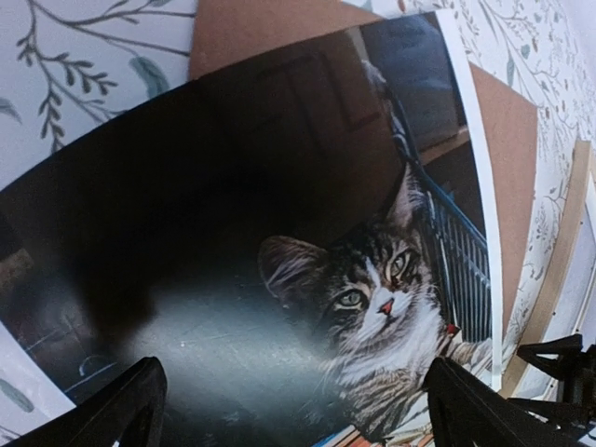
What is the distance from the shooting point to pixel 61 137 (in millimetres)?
92

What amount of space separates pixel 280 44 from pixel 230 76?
2.8 cm

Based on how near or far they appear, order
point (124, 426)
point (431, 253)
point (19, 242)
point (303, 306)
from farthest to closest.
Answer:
1. point (431, 253)
2. point (303, 306)
3. point (19, 242)
4. point (124, 426)

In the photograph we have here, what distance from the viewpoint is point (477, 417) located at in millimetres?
61

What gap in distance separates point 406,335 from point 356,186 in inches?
4.20

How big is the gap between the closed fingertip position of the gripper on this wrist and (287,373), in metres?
0.06

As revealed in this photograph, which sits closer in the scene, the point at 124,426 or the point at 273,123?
the point at 124,426

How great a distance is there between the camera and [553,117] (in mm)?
262

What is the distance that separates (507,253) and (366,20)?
223 millimetres

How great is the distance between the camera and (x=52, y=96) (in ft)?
0.28

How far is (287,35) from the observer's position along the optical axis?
122 mm

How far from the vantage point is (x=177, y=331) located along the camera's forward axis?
12.1 cm

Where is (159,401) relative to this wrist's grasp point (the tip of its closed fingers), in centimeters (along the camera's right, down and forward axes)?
(-4.6, 1.0, -0.6)

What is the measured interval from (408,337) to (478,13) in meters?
0.24

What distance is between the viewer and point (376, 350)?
17.6 cm

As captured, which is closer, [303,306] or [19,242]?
[19,242]

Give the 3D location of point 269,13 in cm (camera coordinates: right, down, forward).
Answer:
(-1.1, -8.8, 11.7)

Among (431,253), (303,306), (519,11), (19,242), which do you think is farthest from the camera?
(519,11)

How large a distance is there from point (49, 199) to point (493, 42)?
297 millimetres

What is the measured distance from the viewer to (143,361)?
0.09 m

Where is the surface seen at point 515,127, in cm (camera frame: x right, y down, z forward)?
(18.6, -7.8, 21.6)

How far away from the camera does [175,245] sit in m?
0.12

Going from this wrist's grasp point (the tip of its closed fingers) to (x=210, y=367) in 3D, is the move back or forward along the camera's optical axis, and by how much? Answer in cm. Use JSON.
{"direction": "forward", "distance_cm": 3.6}

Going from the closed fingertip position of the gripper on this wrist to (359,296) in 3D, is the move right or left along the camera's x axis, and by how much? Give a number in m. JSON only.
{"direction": "right", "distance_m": 0.034}

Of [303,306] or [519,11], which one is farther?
[519,11]

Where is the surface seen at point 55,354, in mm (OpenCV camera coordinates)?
(-100, 56, 98)

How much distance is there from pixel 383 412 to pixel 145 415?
0.578 ft
